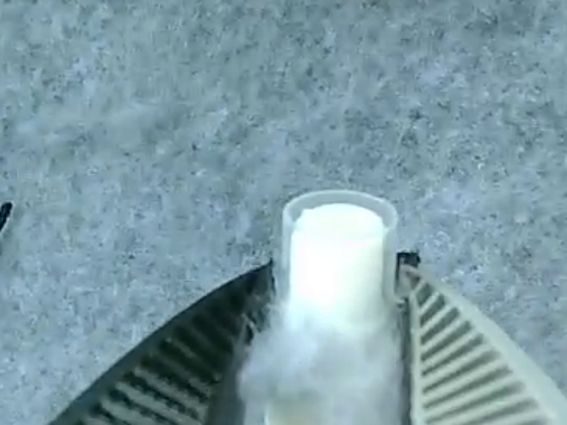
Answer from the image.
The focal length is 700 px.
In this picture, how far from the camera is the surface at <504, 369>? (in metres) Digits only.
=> 0.101
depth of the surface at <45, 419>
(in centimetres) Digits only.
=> 24.6
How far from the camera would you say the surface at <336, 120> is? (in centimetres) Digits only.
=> 18.9
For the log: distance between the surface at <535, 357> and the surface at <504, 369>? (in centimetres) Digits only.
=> 10.1
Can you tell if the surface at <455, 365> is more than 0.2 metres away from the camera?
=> No
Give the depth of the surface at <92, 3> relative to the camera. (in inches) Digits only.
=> 7.8
